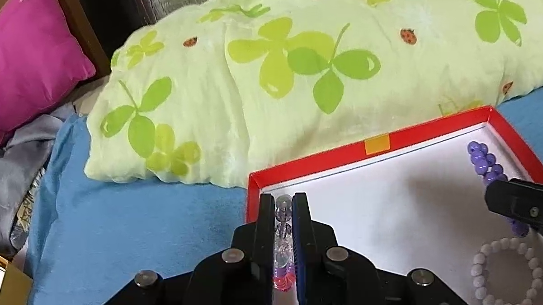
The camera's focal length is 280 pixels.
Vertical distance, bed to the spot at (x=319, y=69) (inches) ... 3.5
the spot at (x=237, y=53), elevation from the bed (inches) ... 4.5
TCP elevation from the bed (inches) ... 4.4
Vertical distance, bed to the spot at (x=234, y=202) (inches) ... 0.0
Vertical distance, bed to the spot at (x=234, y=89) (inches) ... 3.5
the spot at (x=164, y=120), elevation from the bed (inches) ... 3.5
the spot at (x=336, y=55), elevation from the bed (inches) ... 3.8
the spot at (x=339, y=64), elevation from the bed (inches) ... 3.5
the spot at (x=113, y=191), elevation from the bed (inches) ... 0.0
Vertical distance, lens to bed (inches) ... 8.6
